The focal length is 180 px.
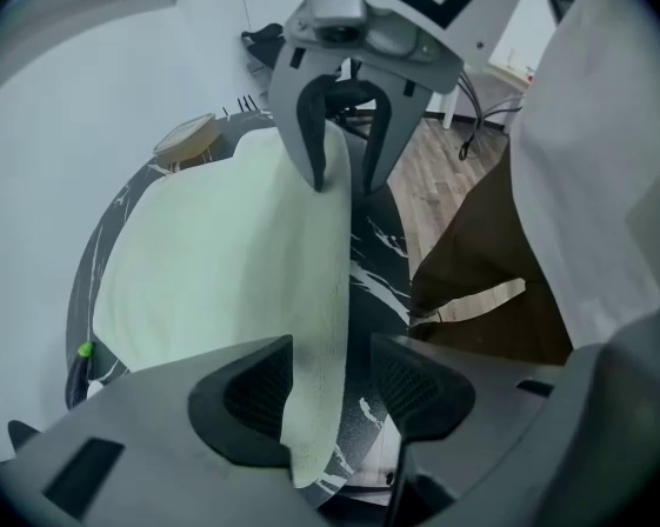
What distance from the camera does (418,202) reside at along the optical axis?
962 millimetres

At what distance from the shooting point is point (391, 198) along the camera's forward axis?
0.538 ft

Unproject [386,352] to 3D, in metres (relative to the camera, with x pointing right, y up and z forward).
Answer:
(0.029, -0.045, 0.083)

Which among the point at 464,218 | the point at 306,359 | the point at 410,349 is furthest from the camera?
the point at 464,218

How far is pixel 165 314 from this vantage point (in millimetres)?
131

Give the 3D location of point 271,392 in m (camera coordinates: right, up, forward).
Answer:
(-0.027, -0.061, 0.071)

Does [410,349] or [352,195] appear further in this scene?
[352,195]

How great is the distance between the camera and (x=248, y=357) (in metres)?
0.066

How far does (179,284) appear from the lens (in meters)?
0.142

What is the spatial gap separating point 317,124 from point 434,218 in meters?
1.019

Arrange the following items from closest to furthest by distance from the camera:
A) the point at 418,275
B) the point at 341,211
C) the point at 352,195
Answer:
the point at 341,211 → the point at 352,195 → the point at 418,275

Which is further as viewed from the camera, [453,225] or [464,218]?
[453,225]

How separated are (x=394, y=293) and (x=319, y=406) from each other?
94 mm

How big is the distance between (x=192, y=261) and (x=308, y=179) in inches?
5.41

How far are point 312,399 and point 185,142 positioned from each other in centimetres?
42.6

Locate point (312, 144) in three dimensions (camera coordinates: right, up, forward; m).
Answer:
(-0.013, 0.088, 0.114)

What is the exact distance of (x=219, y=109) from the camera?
768 mm

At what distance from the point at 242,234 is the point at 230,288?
4.8 cm

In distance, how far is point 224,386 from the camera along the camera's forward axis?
0.044 meters

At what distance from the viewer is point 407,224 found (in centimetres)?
92.0

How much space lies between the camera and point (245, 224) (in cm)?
14.7

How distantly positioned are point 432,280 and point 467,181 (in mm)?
1108

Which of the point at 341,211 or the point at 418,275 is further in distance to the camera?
the point at 418,275
